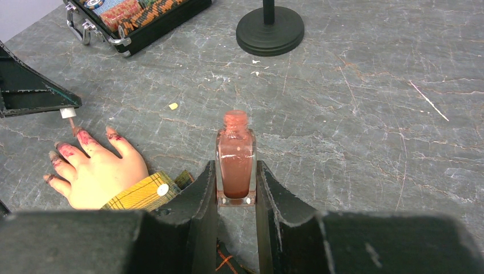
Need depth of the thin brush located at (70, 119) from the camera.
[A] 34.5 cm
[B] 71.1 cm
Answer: A
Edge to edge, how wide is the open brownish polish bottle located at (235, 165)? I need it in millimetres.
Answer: 19 mm
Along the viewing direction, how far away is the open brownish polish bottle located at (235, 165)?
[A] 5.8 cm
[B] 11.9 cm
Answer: B
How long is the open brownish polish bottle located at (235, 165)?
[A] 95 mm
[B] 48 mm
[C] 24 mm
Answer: B
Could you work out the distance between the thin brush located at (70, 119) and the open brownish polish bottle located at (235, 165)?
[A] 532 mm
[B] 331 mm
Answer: B
